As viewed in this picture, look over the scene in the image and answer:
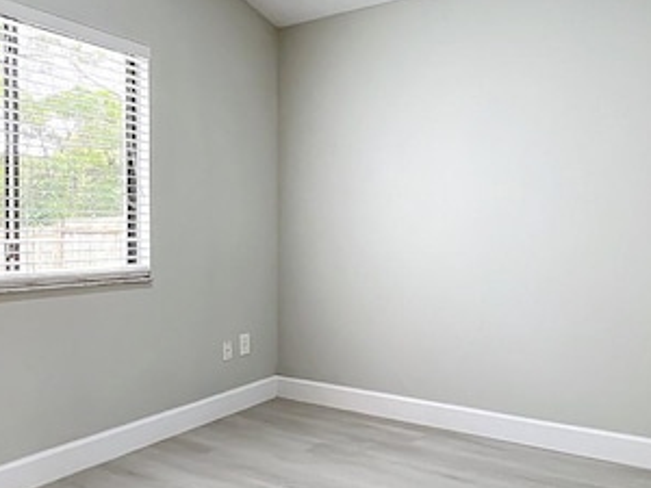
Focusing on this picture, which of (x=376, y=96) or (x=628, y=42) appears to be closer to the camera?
(x=628, y=42)

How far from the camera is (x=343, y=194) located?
3802mm

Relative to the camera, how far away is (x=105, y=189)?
3064mm

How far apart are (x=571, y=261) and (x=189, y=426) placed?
2224 millimetres

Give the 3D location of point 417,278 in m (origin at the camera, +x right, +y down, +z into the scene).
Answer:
(0.54, 0.20, 3.51)

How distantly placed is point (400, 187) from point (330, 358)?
118 cm

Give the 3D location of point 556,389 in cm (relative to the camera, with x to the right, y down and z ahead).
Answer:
(117, 73, 304)

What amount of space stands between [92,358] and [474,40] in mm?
2546

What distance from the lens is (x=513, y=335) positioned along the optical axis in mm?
3170

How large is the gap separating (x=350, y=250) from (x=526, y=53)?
1519 millimetres

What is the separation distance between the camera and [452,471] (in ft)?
9.24

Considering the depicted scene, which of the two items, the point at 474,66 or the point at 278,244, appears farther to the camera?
the point at 278,244

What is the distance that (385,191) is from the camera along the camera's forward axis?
362 cm

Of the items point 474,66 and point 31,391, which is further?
point 474,66

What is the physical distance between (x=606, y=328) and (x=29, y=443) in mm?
2671

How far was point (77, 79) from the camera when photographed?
9.52 feet

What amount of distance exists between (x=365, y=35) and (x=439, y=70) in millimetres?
560

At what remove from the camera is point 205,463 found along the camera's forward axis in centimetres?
296

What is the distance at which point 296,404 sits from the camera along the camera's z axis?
12.9 ft

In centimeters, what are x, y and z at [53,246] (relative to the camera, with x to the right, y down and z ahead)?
(-123, 1, 284)

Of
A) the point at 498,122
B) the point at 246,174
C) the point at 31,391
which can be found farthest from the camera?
the point at 246,174

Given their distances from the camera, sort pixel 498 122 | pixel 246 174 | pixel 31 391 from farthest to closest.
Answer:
1. pixel 246 174
2. pixel 498 122
3. pixel 31 391

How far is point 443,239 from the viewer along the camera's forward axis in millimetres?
3408
